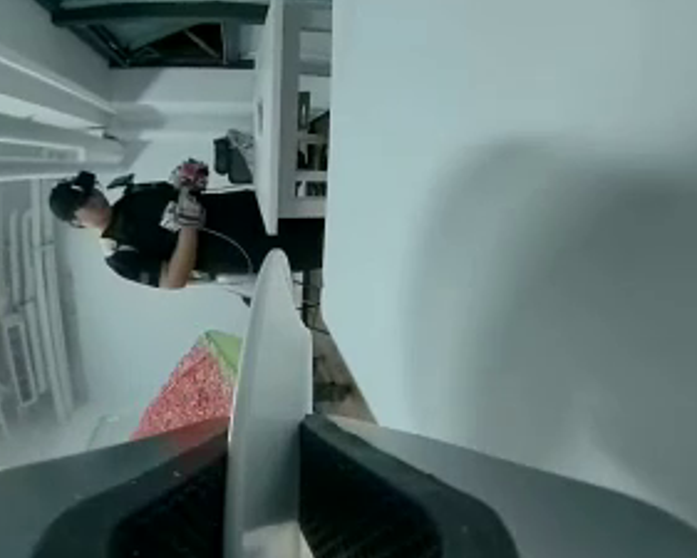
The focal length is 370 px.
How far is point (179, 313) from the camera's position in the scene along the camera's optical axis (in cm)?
352.8

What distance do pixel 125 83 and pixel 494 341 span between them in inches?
110.67

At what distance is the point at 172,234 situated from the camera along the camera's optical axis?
1.375 metres

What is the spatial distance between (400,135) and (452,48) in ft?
0.242

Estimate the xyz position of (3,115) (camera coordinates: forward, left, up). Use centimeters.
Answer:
(115.6, 153.3, 72.0)

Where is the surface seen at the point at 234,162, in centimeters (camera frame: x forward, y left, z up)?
(289.0, 92.7, 96.1)

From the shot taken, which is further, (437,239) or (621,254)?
(437,239)

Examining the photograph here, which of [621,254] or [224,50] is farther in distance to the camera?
[224,50]

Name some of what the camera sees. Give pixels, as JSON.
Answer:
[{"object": "watermelon slice", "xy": [192, 390]}, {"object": "plate", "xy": [271, 336]}]

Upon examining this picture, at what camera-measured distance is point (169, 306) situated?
3.477m

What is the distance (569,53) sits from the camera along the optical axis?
0.116m

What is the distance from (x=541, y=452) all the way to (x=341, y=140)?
0.314m

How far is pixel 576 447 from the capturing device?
12.4cm

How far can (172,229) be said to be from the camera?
132.5cm

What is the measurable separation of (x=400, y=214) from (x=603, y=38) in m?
0.164

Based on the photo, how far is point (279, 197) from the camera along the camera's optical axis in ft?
2.973

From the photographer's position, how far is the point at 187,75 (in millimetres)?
2170

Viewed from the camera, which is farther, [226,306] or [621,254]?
[226,306]
